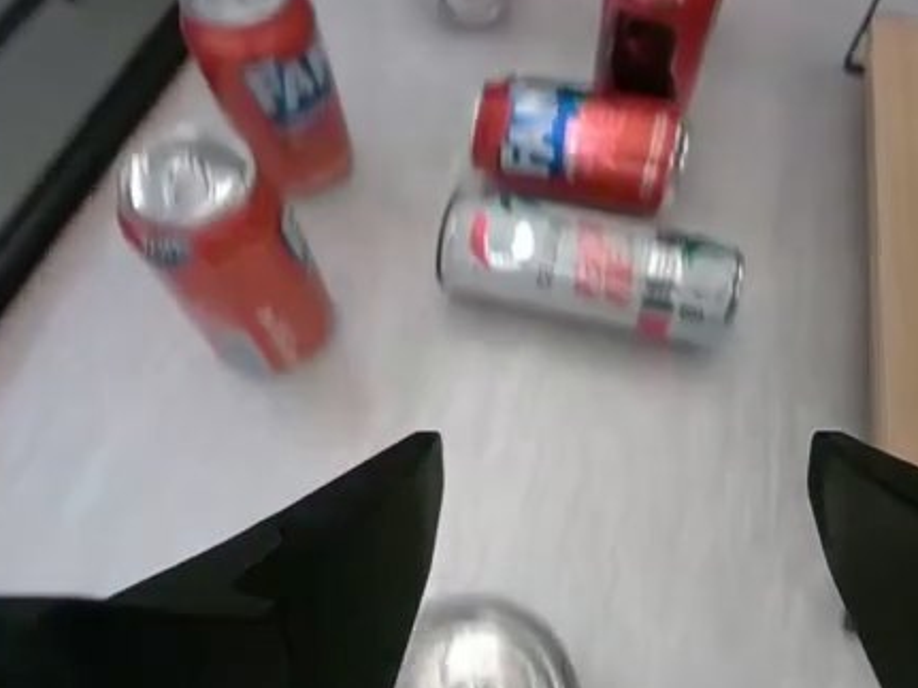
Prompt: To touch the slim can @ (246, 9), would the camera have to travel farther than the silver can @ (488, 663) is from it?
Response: yes

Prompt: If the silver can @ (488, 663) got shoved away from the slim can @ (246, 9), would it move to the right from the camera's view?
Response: yes

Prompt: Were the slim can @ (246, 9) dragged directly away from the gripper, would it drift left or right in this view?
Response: left

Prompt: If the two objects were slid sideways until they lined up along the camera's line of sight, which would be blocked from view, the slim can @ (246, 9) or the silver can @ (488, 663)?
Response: the slim can

